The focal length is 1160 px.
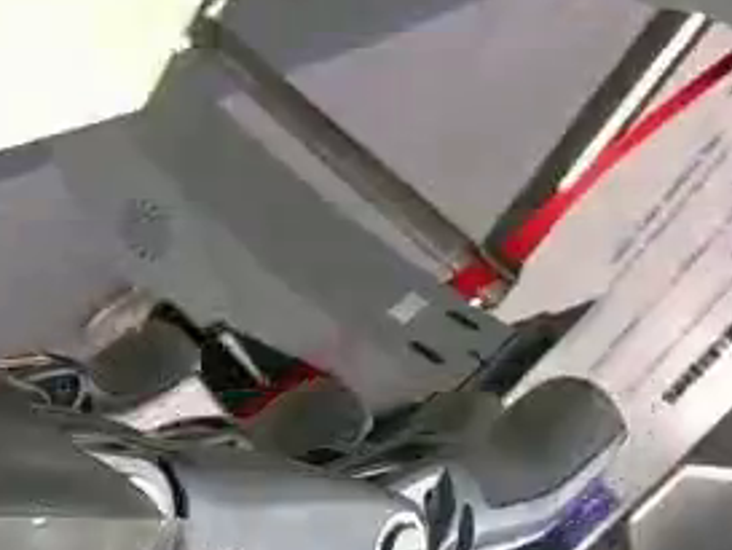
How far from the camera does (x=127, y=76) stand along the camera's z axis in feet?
2.281

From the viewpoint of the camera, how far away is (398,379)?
147.8 cm

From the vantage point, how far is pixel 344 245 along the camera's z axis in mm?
1591

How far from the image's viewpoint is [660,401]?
8.960 m

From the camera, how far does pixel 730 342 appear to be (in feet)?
27.796

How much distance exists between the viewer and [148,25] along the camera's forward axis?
670mm

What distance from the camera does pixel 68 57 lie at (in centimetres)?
62.9

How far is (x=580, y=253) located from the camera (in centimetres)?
875.6

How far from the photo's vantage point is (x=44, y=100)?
0.642m
